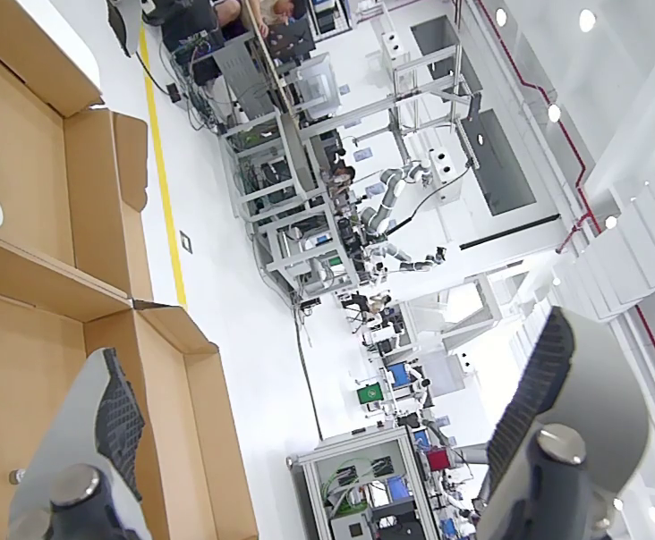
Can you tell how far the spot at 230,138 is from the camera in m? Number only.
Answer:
4.30
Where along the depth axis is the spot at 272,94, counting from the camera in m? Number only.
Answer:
4.12
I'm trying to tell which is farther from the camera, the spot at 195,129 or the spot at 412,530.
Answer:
spot at 195,129
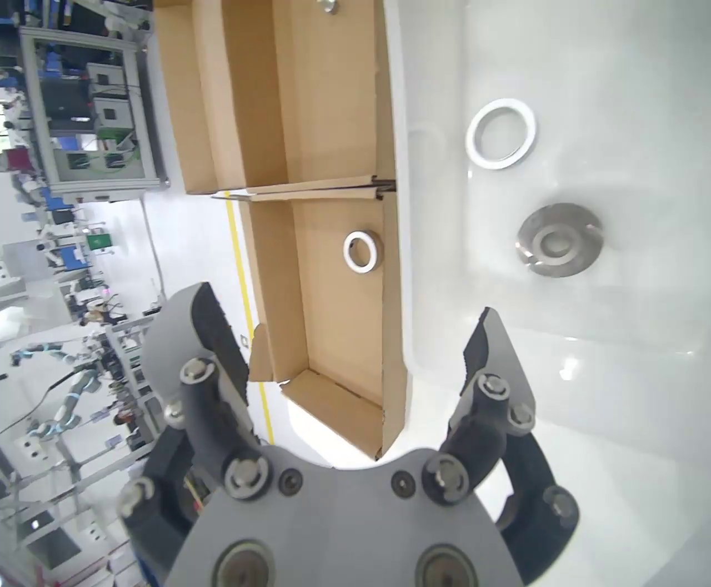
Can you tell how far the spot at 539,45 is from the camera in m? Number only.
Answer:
0.17
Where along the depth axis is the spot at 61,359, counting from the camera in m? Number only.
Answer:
2.94
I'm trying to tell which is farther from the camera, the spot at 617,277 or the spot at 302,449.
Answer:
spot at 302,449
